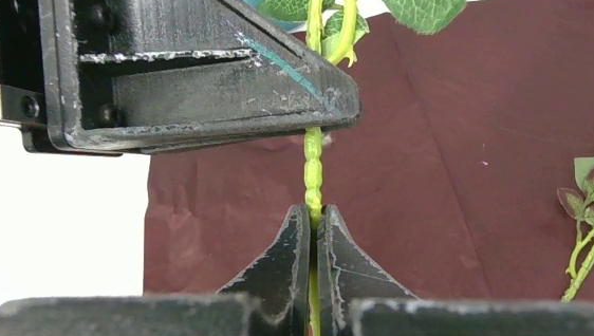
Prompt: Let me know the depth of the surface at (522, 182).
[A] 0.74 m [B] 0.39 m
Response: B

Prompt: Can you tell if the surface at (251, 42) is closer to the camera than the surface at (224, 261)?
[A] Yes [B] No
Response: A

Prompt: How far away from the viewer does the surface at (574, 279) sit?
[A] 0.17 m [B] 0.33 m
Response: B

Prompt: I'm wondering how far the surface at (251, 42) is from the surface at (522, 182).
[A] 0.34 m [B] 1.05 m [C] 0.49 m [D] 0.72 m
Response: A

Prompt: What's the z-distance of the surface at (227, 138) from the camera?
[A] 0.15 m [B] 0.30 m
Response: A

